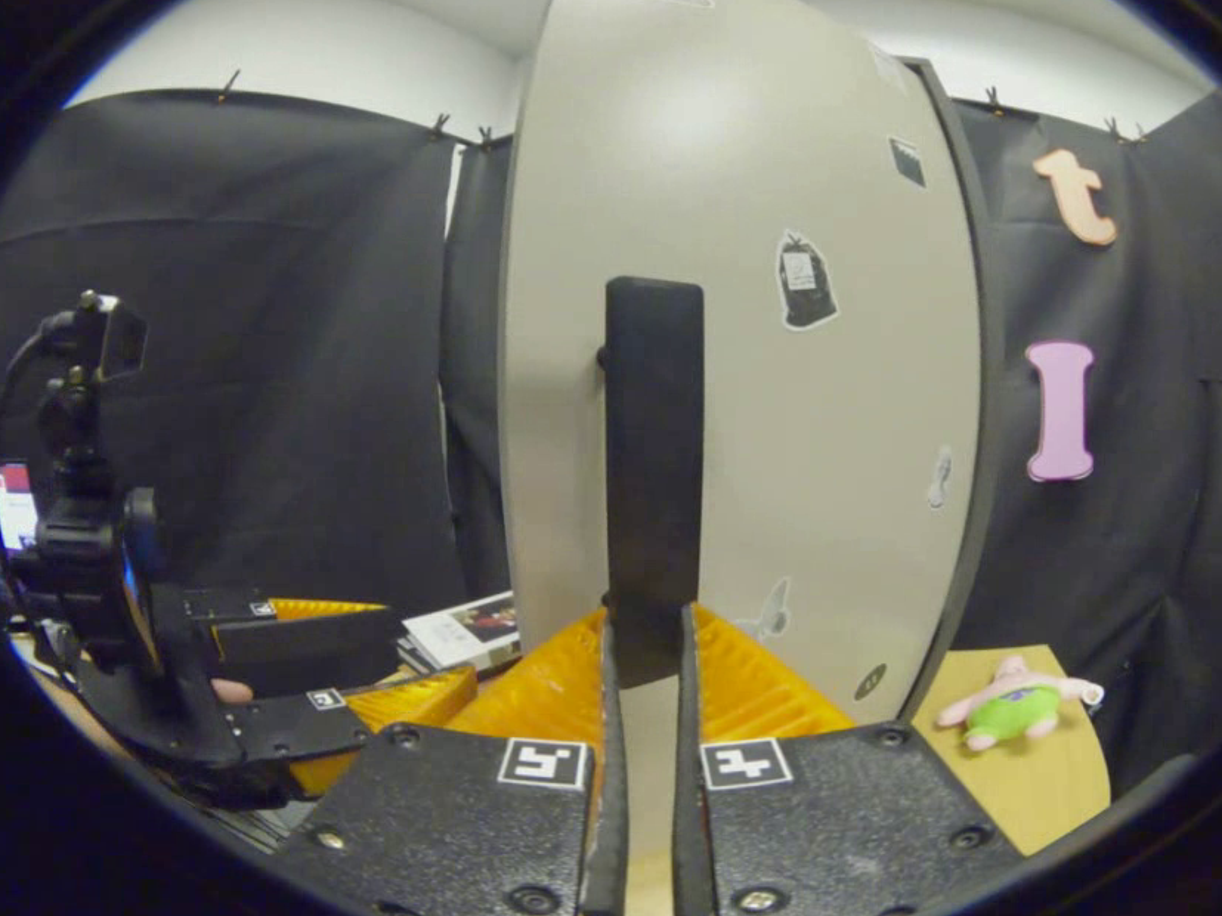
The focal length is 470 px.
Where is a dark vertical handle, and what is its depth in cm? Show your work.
Pixel: (653, 309)
Opposite edges: (608, 483), (701, 483)
Apparent size = 701 - 608 = 93 px
Real size ~ 2.4 cm
Distance = focal length * real size / apparent size = 470 * 2.4 / 93 = 12.1 cm
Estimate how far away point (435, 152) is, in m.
0.825
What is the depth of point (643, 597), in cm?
12.2
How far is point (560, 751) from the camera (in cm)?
6.0
